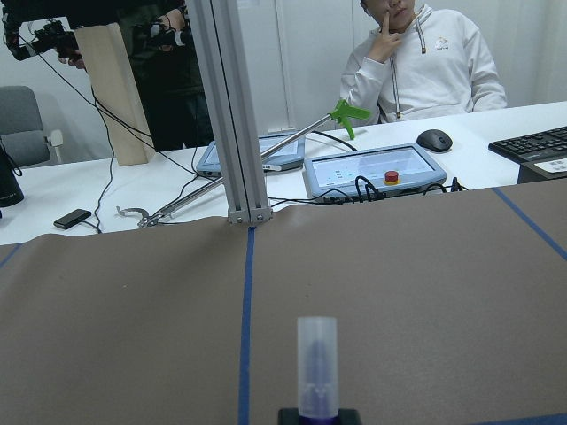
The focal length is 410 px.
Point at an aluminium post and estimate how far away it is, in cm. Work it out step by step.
Location: (235, 115)
Edges: (209, 114), (252, 106)
Apparent size = √((252 - 209)² + (114 - 106)²) = 44 px
True size ≈ 6.1 cm
Distance from the camera = focal length · true size / apparent size = 410 · 6.1 / 44 = 56.8 cm
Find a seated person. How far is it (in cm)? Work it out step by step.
Location: (422, 62)
Edges: (345, 64), (488, 49)
Apparent size = √((488 - 345)² + (64 - 49)²) = 144 px
True size ≈ 52.3 cm
Distance from the camera = focal length · true size / apparent size = 410 · 52.3 / 144 = 148.9 cm
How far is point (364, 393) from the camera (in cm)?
37.3
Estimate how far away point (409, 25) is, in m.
1.539
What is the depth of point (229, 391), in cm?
39.1
